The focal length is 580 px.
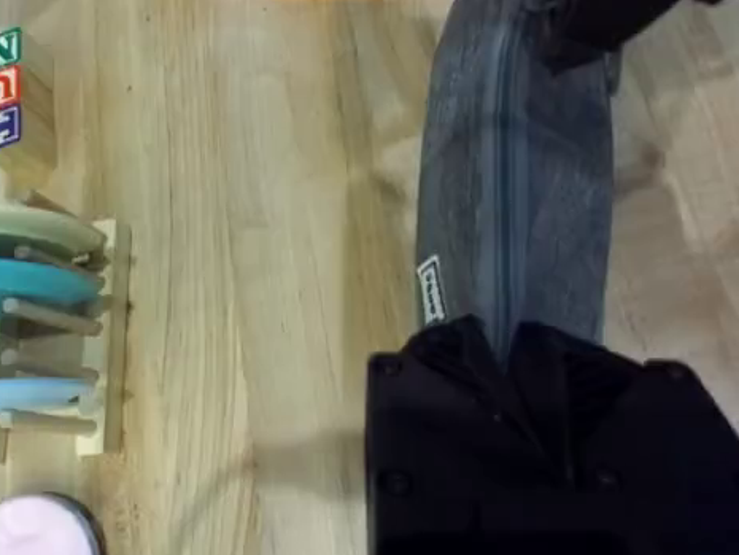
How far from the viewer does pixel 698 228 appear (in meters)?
0.276

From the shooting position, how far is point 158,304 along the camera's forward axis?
12.32 inches

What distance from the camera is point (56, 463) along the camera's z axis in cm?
29.3

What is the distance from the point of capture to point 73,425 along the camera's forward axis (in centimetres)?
26.7

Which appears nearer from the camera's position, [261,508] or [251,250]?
[261,508]

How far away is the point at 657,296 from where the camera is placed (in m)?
0.269

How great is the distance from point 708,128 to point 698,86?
24 millimetres

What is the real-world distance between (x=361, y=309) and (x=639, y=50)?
7.92 inches

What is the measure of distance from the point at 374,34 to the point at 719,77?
7.27 inches

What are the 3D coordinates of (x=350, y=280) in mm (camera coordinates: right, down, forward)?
(-10, 2, 298)

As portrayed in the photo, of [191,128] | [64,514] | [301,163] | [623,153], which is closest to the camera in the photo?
[64,514]

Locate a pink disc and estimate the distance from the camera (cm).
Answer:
(23, 535), 27.2 cm

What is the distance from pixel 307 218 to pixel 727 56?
230 mm

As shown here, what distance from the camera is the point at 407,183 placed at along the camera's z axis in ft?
1.016

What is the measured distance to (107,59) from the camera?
37.9 cm

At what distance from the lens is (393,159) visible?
31.6cm

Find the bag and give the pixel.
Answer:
(517, 202)

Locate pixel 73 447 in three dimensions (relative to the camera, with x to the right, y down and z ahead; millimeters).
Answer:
(-153, 88, 294)

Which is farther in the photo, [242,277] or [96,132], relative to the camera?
[96,132]
